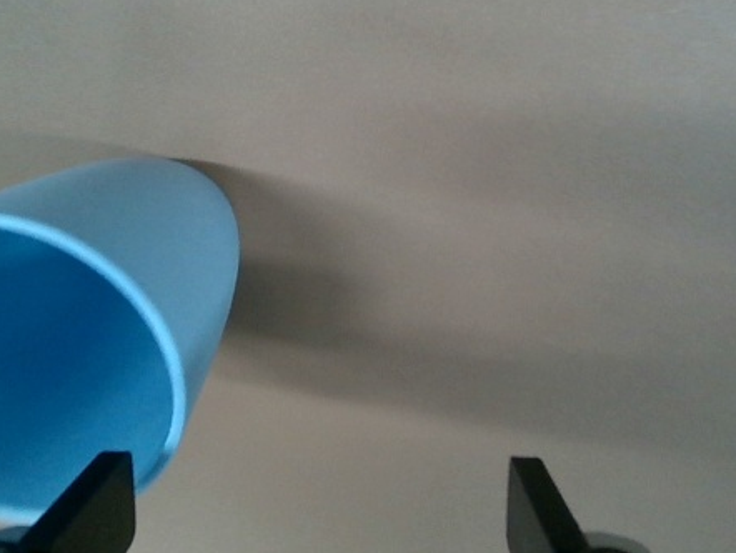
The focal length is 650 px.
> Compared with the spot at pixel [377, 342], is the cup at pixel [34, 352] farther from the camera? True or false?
False
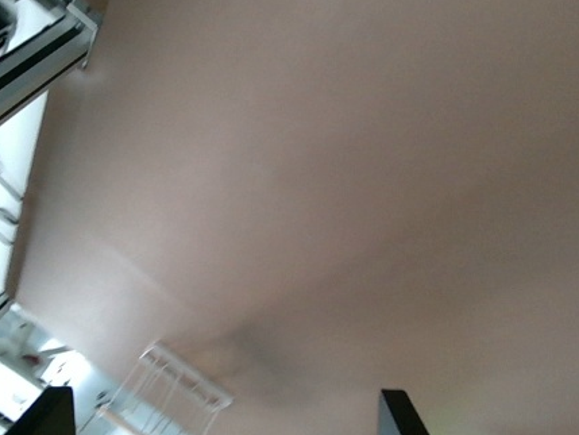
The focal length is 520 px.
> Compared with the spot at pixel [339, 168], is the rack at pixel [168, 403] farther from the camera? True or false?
True
